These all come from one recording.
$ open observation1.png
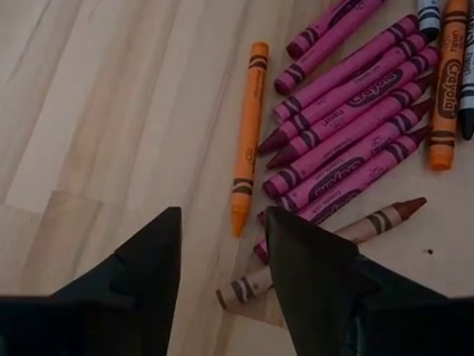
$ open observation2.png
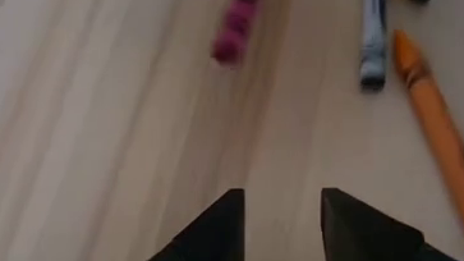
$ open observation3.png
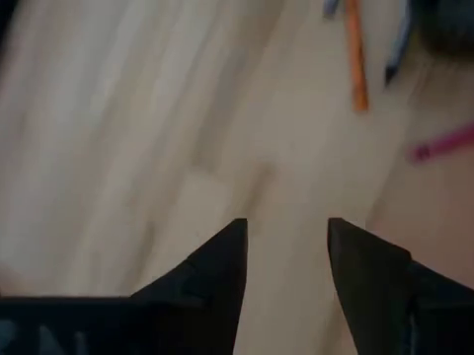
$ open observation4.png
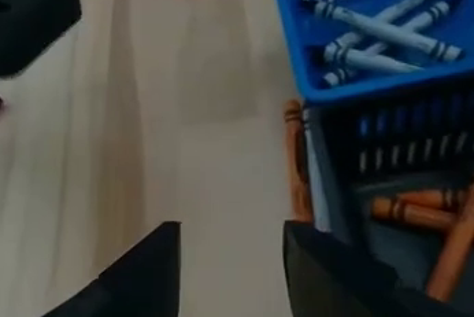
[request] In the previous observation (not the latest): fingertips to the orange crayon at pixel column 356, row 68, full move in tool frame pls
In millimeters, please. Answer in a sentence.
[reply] The move that takes the tool tip to the orange crayon at pixel column 356, row 68, in its own frame, is 50 mm to the right, 53 mm up and 128 mm forward.
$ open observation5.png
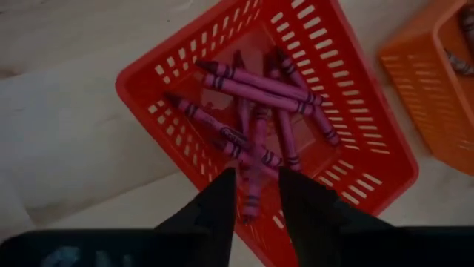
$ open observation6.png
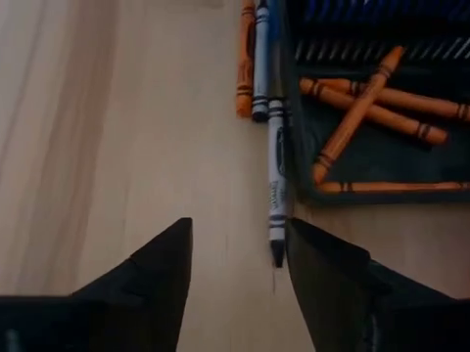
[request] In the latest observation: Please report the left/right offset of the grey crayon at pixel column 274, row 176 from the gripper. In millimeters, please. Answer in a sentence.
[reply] The lateral shift required before the jaws line up with the grey crayon at pixel column 274, row 176 is 19 mm to the right.
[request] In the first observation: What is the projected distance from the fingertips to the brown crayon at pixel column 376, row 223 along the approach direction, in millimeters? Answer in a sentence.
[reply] The approach-axis offset between the TCP and the brown crayon at pixel column 376, row 223 is 29 mm.
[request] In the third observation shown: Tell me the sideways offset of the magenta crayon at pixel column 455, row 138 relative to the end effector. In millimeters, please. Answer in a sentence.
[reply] For the fingers to line up with the magenta crayon at pixel column 455, row 138, the hand should shift 105 mm to the right.
